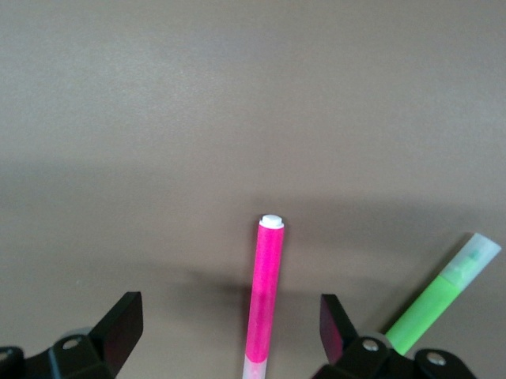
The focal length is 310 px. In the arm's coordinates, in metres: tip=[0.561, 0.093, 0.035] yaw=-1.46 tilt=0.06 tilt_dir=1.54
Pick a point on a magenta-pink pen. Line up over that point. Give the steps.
Magenta-pink pen: pixel (265, 293)
Spot straight below the gripper: (241, 274)
Gap right in the picture: about 0.015 m
Gap up in the picture: about -0.007 m
Picture right, in the arm's axes = (cos(yaw), sin(yaw)) = (cos(-1.46), sin(-1.46)) = (0.111, -0.994)
Picture up, in the arm's axes = (-sin(yaw), cos(yaw)) = (0.994, 0.111)
Move = gap right * picture right + gap up * picture up = 0.015 * (0.111, -0.994) + (-0.007) * (0.994, 0.111) = (-0.005, -0.016) m
Target = tip + move = (0.561, 0.093) + (-0.005, -0.016) = (0.556, 0.077) m
Distance to move = sqrt((-0.005)^2 + (-0.016)^2) = 0.017 m
Lined up before moving (within 0.02 m)? 0.017 < 0.02, so yes
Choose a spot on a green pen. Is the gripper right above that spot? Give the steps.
Green pen: pixel (443, 296)
Spot straight below the gripper: (241, 274)
Gap right in the picture: about 0.126 m
Gap up in the picture: about -0.010 m
Picture right, in the arm's axes = (cos(yaw), sin(yaw)) = (cos(-1.46), sin(-1.46)) = (0.111, -0.994)
Picture up, in the arm's axes = (-sin(yaw), cos(yaw)) = (0.994, 0.111)
Move = gap right * picture right + gap up * picture up = 0.126 * (0.111, -0.994) + (-0.010) * (0.994, 0.111) = (0.004, -0.126) m
Target = tip + move = (0.561, 0.093) + (0.004, -0.126) = (0.565, -0.033) m
Distance to move = sqrt(0.004^2 + (-0.126)^2) = 0.126 m
Lined up (within 0.02 m)? 0.126 >= 0.02, so no
